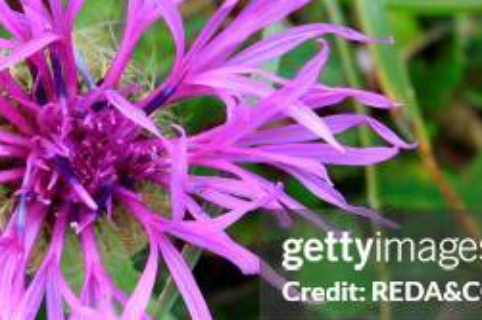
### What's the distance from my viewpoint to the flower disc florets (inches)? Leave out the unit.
6

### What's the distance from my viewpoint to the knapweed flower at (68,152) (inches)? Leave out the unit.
6

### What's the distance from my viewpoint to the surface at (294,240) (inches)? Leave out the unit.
7

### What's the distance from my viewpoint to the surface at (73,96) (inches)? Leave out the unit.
6

